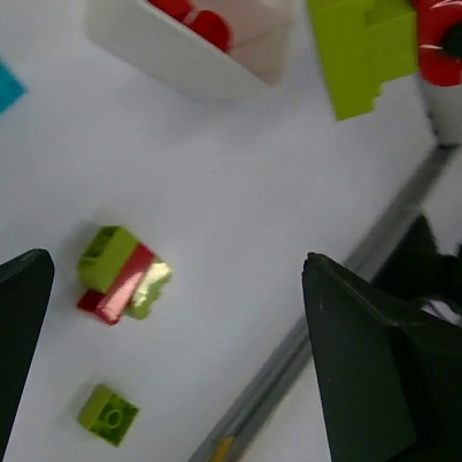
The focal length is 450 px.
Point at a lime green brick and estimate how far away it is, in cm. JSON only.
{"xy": [108, 415], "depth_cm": 32.9}
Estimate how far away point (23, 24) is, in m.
0.324
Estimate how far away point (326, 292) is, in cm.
12.0
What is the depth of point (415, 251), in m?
0.626
